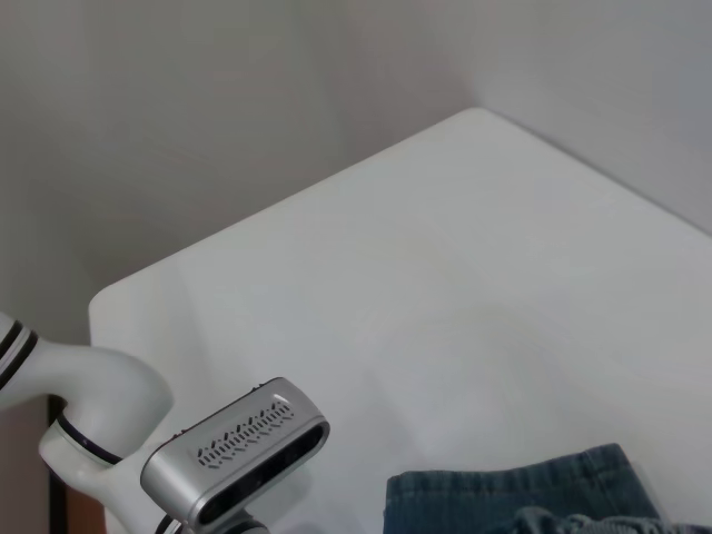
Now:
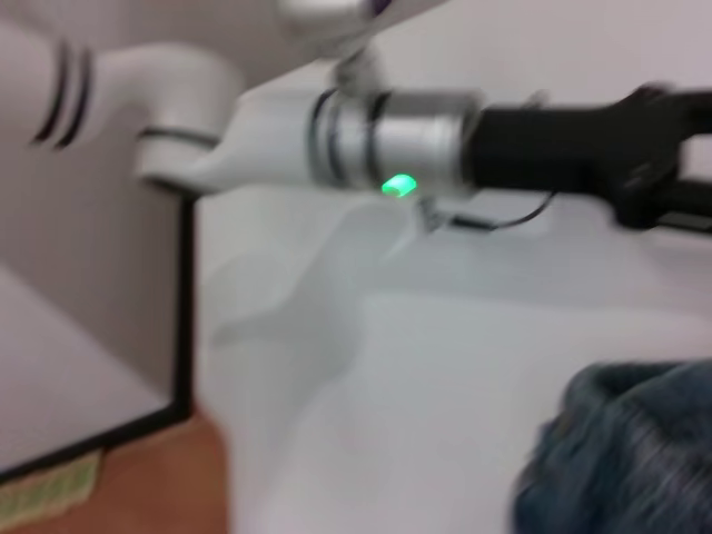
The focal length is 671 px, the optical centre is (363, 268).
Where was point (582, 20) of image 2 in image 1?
[373, 225]
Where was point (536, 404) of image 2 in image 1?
[369, 500]
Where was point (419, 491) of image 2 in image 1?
out of view
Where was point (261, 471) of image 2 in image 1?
out of view
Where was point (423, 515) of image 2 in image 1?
out of view
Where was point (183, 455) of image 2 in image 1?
out of view
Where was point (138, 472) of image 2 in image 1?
out of view
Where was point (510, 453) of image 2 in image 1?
out of view
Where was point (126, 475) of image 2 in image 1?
out of view
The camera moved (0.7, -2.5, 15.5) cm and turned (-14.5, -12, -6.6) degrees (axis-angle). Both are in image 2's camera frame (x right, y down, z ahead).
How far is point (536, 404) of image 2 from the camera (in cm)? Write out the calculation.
In image 1: (369, 500)
Lens distortion: small
With the camera's turn undone = (369, 500) rotated by (14.5, 12, 6.6) degrees = (492, 331)
Parallax in y = 331 - 404 = -73 px
Pixels from centre = 331 - 268 = 63 px
Depth = (focal length · move down - pixels from centre · move ahead) / parallax = (671 · (-2.5) - 63 · 15.5) / (-73) = (-1677.5 - 976.5) / (-73) = -2654 / (-73) = 36.4 cm
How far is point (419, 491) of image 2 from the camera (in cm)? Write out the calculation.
In image 1: out of view, so can't triangulate
Depth ≈ 36.1 cm
